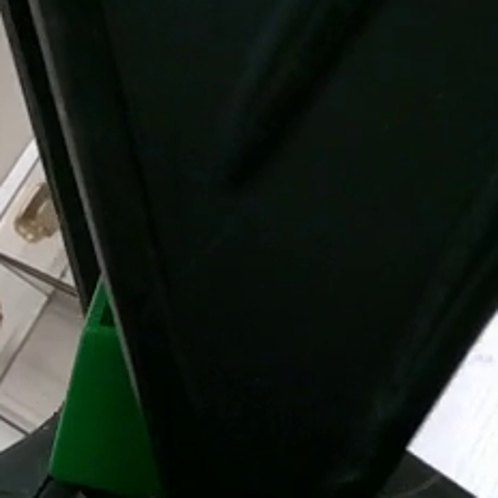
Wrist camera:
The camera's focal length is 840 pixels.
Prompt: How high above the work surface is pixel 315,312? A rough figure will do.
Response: Around 13 in.

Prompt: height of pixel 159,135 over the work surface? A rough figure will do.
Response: Around 14 in.

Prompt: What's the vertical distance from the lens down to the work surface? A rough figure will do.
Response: Around 16 in.

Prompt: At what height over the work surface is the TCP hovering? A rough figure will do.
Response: Around 11 in.

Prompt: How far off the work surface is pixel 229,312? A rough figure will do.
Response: Around 14 in.

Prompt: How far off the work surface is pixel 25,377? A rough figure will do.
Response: Around 0 in.

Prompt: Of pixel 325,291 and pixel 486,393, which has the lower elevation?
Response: Pixel 486,393.

